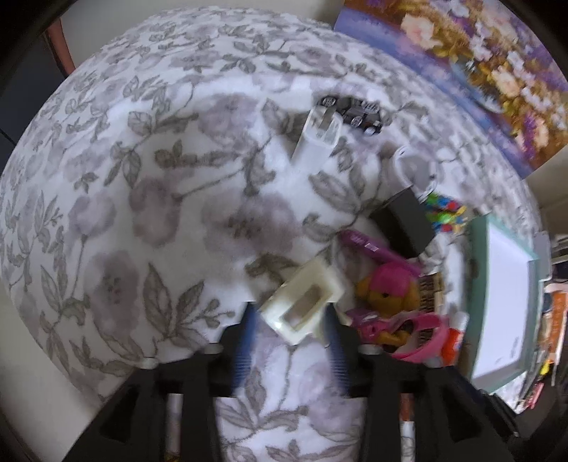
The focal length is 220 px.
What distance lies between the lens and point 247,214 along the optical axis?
163 millimetres

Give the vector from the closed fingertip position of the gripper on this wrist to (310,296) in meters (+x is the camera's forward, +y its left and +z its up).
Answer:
(0.003, -0.014, 0.006)

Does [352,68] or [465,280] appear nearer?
[465,280]

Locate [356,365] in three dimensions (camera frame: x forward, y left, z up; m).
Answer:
(0.070, -0.026, -0.043)

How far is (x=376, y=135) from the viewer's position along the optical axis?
20.2 centimetres

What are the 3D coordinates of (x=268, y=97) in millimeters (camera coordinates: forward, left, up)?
(188, 20, 160)

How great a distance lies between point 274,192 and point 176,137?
0.109 meters

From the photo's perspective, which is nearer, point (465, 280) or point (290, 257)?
point (290, 257)

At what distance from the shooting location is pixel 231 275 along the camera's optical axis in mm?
153

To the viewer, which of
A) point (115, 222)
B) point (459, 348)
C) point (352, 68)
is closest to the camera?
point (115, 222)

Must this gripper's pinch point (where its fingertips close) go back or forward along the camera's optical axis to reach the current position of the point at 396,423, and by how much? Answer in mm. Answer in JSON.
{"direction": "back", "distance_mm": 90}

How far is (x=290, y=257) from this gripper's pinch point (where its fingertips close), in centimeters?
4.4

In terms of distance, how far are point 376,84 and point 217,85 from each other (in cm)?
21.7

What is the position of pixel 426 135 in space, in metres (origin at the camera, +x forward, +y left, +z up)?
(0.218, -0.185, 0.153)

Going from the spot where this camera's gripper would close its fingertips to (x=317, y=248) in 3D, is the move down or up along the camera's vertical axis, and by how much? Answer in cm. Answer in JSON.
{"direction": "up", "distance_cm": 3.6}

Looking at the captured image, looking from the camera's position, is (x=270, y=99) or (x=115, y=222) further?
(x=270, y=99)

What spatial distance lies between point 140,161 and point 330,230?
182mm

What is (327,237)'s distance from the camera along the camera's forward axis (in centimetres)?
17.0

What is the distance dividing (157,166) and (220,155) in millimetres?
59

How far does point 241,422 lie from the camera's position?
13.1 cm

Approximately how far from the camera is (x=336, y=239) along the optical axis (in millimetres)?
171

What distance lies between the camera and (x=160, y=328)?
0.136 m

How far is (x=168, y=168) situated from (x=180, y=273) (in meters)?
0.090

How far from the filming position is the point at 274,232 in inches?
6.45

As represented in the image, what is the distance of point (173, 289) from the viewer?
0.470ft

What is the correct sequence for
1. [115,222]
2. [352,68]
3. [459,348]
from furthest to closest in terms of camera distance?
[352,68], [459,348], [115,222]

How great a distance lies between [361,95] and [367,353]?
273mm
